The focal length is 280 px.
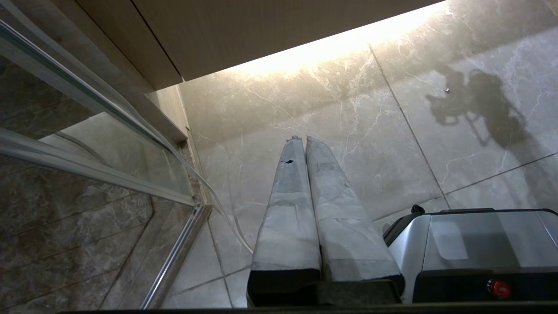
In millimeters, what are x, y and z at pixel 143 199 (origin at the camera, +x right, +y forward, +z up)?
(-341, 696, -90)

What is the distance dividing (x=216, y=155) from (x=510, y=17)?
964 mm

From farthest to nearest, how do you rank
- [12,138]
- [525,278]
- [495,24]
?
[495,24] → [525,278] → [12,138]

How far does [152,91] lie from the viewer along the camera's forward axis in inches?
20.79

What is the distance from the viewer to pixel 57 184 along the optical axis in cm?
70.9

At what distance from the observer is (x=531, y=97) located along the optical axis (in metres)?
0.777

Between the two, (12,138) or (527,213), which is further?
(527,213)

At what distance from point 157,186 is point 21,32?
0.263 metres

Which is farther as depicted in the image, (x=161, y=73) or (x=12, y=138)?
(x=161, y=73)

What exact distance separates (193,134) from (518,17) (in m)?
1.025

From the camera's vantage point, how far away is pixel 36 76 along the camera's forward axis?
26.9 centimetres

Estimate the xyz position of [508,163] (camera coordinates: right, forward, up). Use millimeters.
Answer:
(606, 734, 1)

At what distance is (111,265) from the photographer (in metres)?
0.650

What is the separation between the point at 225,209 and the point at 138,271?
0.241 meters

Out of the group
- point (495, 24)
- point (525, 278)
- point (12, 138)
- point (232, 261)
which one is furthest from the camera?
point (495, 24)

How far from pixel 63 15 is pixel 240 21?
247mm

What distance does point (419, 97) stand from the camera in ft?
2.560

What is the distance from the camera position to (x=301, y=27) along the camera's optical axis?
1.747 ft

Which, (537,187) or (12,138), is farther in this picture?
(537,187)

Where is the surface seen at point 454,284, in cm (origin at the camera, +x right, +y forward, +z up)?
(27.8, 44.2, -19.2)

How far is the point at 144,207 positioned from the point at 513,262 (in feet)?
2.469

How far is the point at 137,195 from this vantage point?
698 millimetres

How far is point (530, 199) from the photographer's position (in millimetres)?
711
